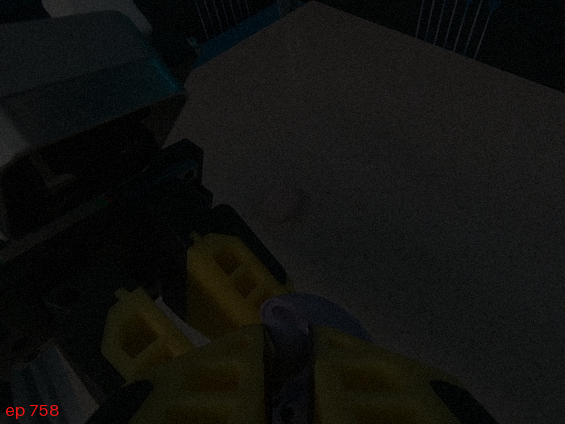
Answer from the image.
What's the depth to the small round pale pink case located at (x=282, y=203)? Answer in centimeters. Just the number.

41.7

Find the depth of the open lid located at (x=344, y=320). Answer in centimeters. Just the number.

10.7

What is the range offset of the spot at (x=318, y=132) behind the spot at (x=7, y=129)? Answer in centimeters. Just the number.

45.0

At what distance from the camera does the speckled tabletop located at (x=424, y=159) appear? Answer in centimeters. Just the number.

45.0

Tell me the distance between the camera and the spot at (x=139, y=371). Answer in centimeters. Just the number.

9.5

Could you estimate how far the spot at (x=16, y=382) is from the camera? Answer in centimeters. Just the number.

35.9

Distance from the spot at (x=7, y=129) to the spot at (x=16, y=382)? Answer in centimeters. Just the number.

42.9

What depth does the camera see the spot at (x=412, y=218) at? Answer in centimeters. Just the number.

40.3

